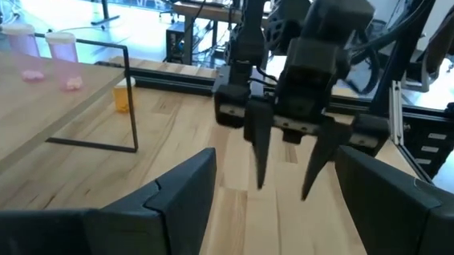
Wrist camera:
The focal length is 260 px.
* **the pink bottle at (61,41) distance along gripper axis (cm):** 17.6
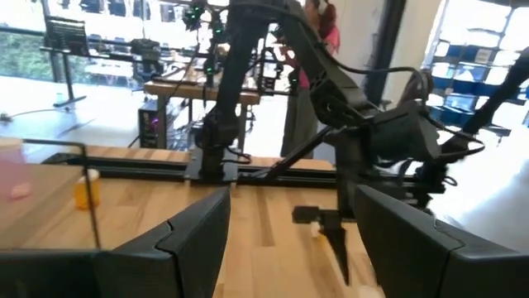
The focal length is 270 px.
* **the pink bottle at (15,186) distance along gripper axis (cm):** 15.1
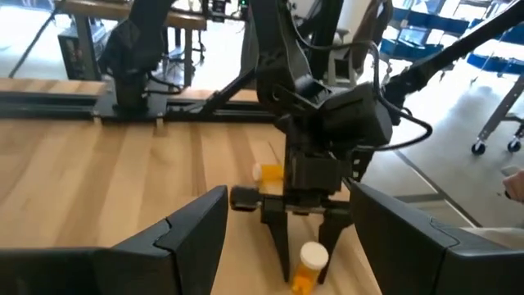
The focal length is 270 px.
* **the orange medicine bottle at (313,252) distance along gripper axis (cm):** 11.1
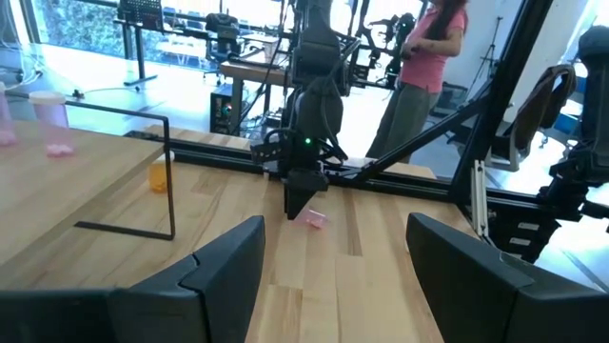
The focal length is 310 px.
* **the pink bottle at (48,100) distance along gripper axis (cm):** 19.3
